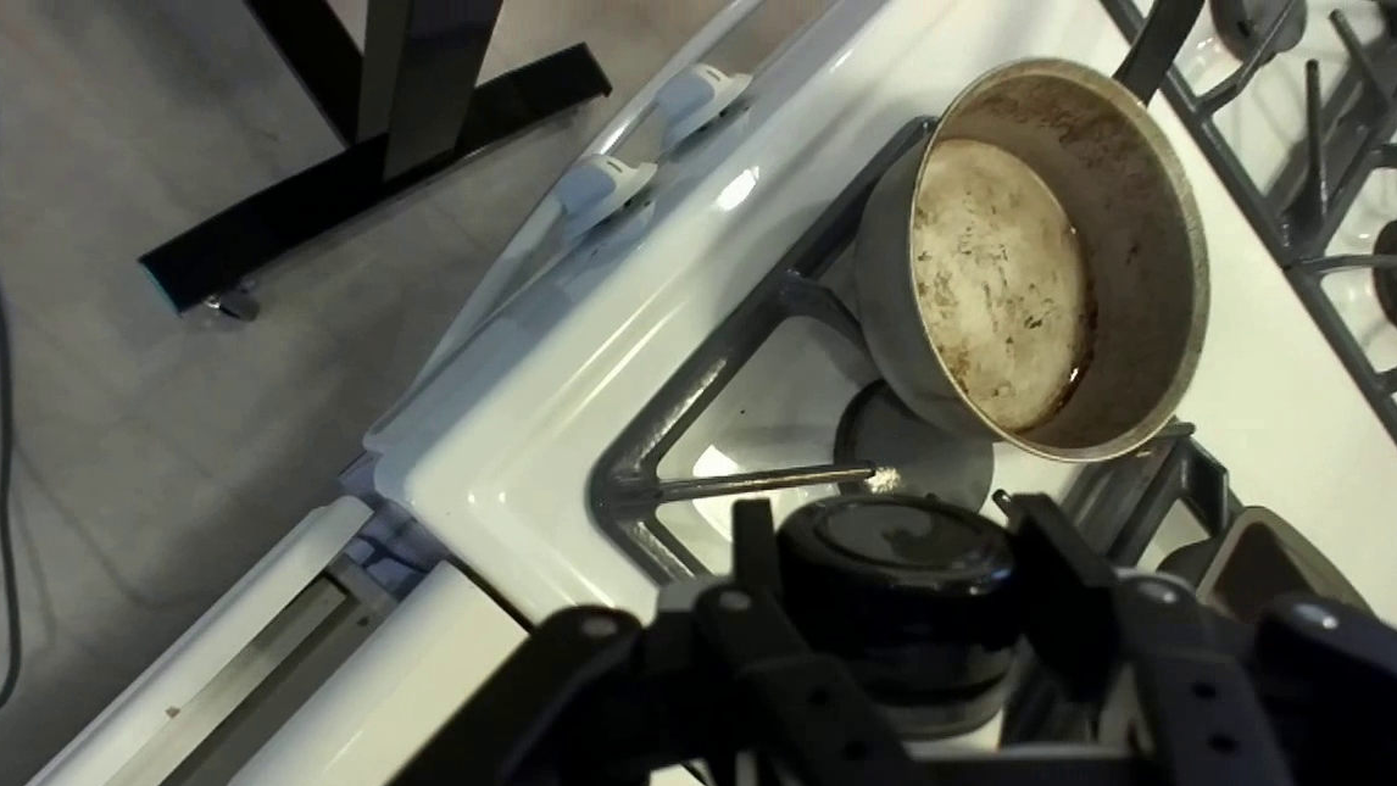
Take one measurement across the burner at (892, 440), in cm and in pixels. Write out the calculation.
Physical size ≈ 7.6 cm
Opposite edges: (836, 433), (992, 454)
Apparent size = √((992 - 836)² + (454 - 433)²) = 157 px
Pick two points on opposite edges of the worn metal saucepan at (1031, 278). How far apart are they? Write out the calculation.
Physical size ≈ 16.0 cm
Opposite edges: (1026, 59), (1036, 452)
Apparent size = √((1036 - 1026)² + (452 - 59)²) = 393 px
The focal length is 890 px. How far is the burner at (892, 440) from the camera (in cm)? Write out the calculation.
Depth = focal length · physical size / apparent size = 890 · 7.6 / 157 = 43.1 cm
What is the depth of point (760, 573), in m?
0.134
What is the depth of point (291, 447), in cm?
113.2
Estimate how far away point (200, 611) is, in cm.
107.8
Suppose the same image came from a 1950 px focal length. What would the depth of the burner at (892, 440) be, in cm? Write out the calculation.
Depth = focal length · physical size / apparent size = 1950 · 7.6 / 157 = 94.4 cm
